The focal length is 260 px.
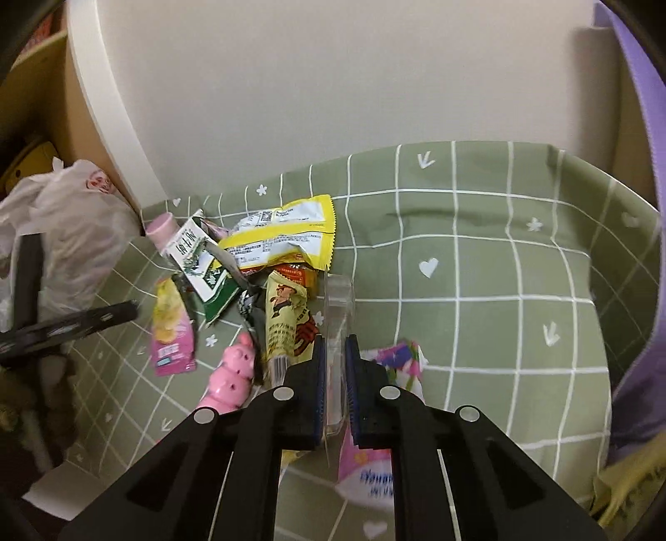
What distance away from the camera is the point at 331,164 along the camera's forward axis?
0.750 feet

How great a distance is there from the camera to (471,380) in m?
0.141

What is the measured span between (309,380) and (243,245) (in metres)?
0.162

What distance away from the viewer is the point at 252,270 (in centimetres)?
21.3

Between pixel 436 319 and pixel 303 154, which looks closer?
pixel 436 319

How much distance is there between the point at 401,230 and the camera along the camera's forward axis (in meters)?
0.199

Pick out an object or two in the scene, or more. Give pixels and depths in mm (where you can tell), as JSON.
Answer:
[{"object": "clear plastic tray", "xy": [339, 300]}, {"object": "big yellow wrapper", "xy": [287, 232], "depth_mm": 208}, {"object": "white plastic bag", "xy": [62, 232]}, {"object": "tan snack stick wrapper", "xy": [287, 320], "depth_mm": 182}]

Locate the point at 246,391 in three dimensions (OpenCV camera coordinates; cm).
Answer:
(-6.6, 8.5, 17.6)

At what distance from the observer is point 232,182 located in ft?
0.991

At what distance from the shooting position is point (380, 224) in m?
0.208

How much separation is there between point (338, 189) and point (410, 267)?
0.097 metres

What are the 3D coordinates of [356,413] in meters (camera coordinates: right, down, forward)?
(0.007, 0.042, 0.074)

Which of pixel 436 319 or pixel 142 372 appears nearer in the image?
pixel 436 319

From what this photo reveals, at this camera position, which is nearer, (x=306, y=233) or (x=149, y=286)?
(x=306, y=233)

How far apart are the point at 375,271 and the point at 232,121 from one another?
229 mm

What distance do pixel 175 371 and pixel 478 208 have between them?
0.304 m

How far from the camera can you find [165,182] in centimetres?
34.3

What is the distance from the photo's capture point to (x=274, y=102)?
20.7 cm
